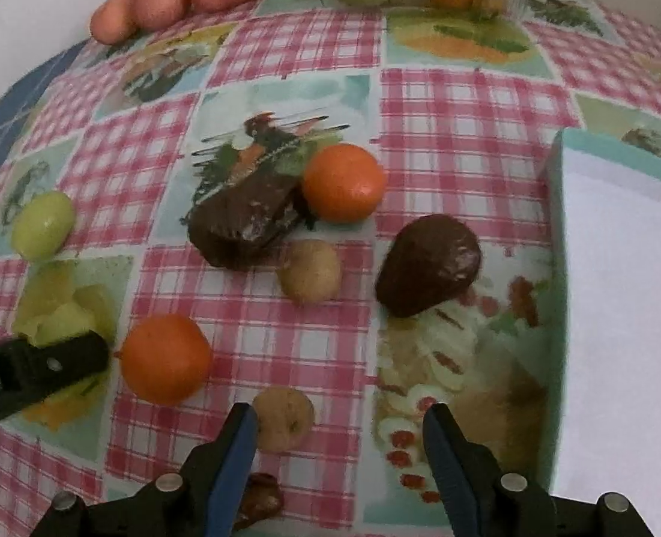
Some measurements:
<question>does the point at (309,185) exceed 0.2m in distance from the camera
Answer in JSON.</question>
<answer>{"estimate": false}</answer>
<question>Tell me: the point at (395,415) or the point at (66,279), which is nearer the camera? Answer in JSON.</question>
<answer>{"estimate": "point at (395,415)"}</answer>
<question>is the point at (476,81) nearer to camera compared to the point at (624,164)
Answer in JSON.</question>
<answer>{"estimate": false}</answer>
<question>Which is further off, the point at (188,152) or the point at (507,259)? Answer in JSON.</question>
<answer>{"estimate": "point at (188,152)"}</answer>
